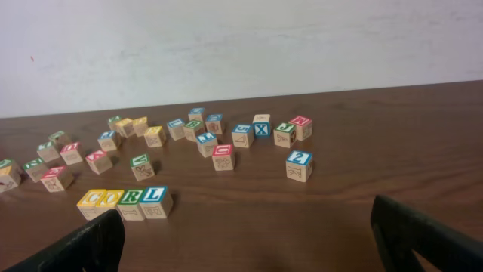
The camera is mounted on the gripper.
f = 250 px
> How far forward is the green block near x=138, y=161, measured from the fingertips along where the gripper points, in millimetres?
Approx. 269 millimetres.
> need to line the fingers up with the green block near x=138, y=161, which way, left or right?
Left.
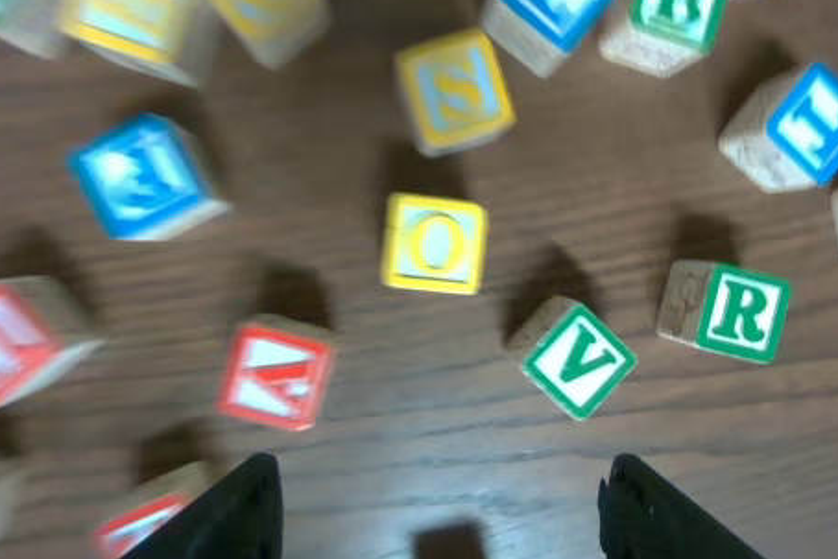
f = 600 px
> How far forward is the green block near x=678, y=8, measured from the fingertips along where the gripper points, in millimetres?
Approx. 144 millimetres.
> need to line the fingers up with the green block near x=678, y=8, which way, left or right?
Right.
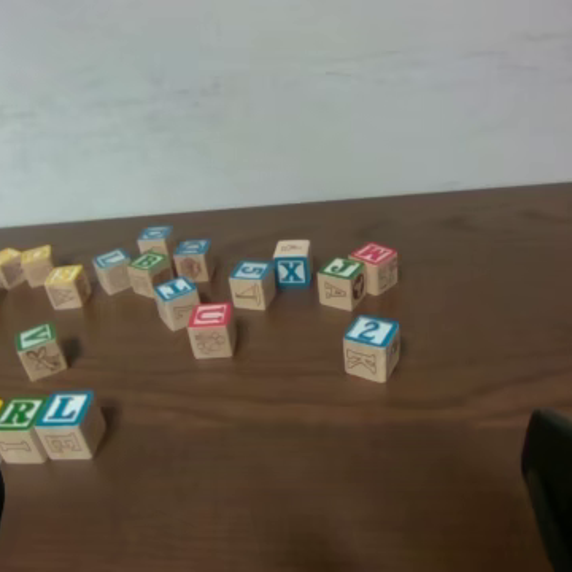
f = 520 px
> How far forward is the green block near x=38, y=334, measured from the fingertips along where the gripper points, in millimetres?
Approx. 275 millimetres.
> need to line the fingers up with the green block near x=38, y=334, which way, left or right?
Left.
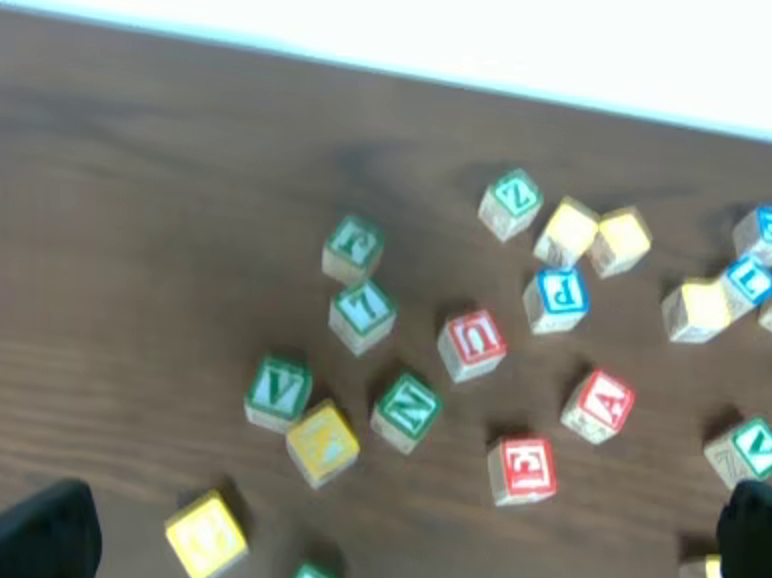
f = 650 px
> How far forward is the green block near x=411, y=407, measured from the fingertips along where the gripper points, in millimetres?
Approx. 234 millimetres.
